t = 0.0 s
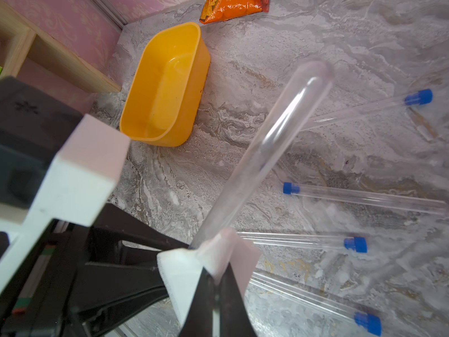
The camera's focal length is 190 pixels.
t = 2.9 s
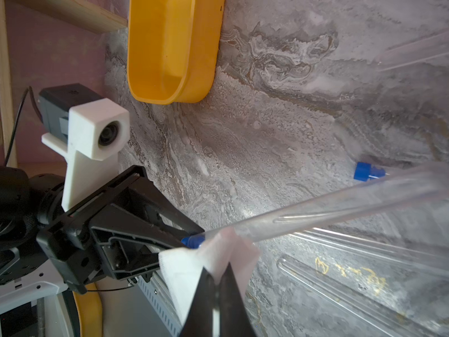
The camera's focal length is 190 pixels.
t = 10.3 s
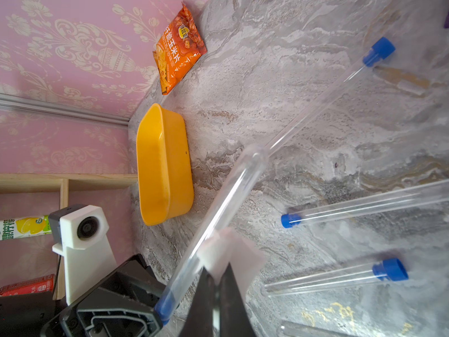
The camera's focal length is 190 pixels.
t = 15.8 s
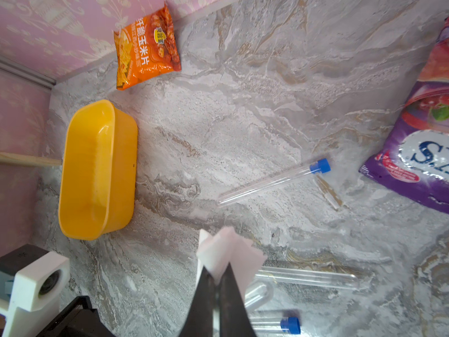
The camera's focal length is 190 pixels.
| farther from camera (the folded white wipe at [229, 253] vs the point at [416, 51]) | The point at [416, 51] |
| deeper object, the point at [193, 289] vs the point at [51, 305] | The point at [193, 289] |
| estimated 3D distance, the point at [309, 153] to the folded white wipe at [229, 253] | 20.3 cm |
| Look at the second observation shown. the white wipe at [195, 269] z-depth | 10.4 cm |
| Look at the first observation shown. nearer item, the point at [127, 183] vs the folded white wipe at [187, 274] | The folded white wipe at [187, 274] |
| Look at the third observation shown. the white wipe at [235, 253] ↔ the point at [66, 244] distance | 17.1 cm |
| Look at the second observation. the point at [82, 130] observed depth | 11.2 cm |
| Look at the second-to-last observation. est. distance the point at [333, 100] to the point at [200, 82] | 27.5 cm |
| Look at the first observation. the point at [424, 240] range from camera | 21.3 cm |
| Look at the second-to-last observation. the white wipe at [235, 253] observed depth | 10.0 cm |
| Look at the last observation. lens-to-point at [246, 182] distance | 28.3 cm |
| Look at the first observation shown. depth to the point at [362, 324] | 20.7 cm |
